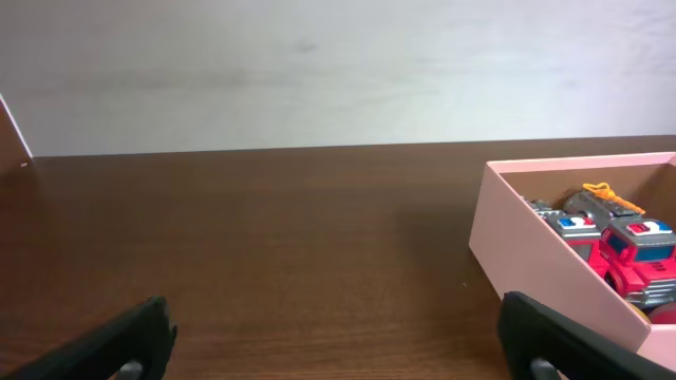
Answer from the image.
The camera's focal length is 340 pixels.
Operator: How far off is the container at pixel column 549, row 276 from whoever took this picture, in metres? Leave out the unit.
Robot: 0.238
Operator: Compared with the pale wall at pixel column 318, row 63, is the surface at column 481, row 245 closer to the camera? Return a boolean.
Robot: true
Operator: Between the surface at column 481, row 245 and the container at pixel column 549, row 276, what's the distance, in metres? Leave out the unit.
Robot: 0.107
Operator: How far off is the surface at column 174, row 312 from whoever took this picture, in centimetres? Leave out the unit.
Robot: 30.5
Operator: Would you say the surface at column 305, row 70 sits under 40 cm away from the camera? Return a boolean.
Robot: false
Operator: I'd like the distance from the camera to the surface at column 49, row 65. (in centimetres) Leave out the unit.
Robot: 54.6
